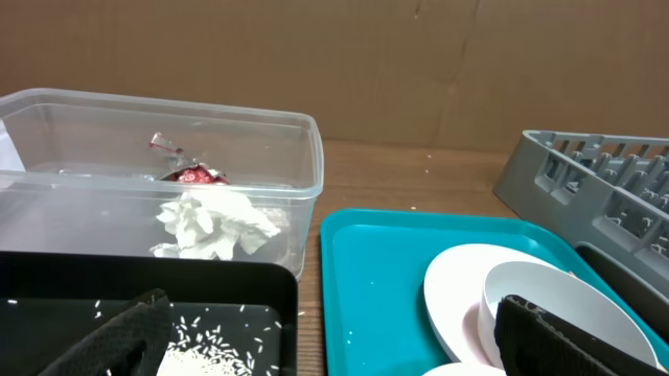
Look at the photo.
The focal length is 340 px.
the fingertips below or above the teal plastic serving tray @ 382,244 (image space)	below
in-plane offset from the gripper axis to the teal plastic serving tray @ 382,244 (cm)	5.2 to the right and 15.2 down
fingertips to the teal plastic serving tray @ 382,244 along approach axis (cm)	24.5
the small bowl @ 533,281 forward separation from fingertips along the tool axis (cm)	17.1
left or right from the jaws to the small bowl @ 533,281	right
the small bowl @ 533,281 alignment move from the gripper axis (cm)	18.2 to the right and 14.1 down
